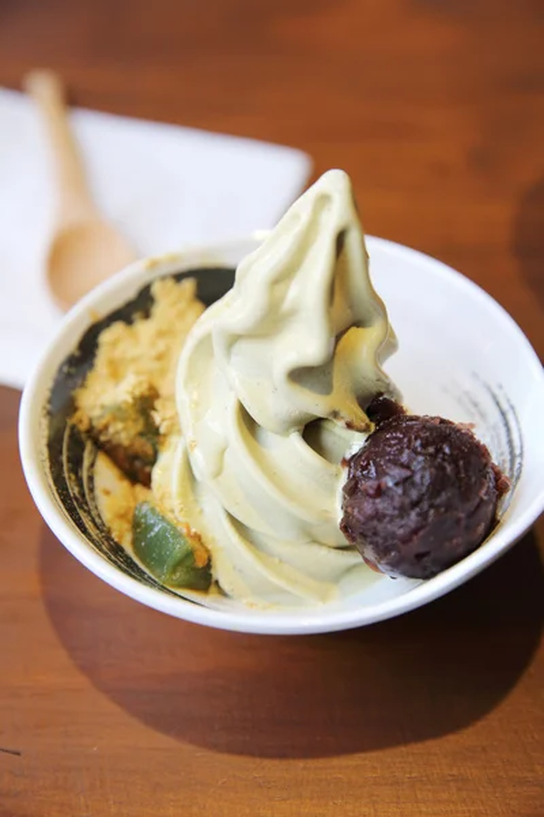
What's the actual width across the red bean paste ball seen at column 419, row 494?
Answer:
Approximately 0.036 meters.
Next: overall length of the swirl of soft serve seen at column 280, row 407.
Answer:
Roughly 0.102 meters.
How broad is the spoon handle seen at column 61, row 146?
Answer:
Looks like 0.008 meters.
